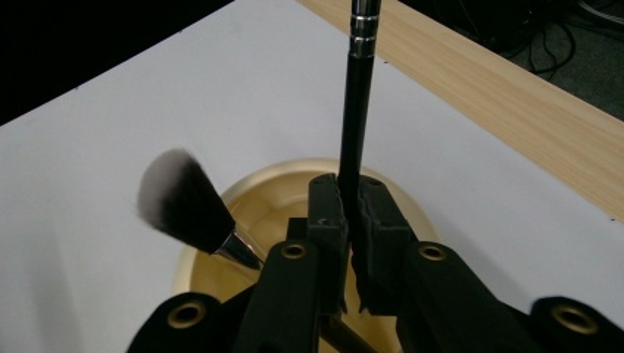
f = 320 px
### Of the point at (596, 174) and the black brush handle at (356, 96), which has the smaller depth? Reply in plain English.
the black brush handle at (356, 96)

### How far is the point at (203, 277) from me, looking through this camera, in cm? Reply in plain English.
11.7 cm.

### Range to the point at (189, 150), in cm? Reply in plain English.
It's 27.3 cm away.

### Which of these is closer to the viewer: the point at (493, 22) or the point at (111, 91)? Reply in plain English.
The point at (111, 91), it seems.

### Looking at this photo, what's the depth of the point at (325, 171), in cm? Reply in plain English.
12.8 cm, roughly.

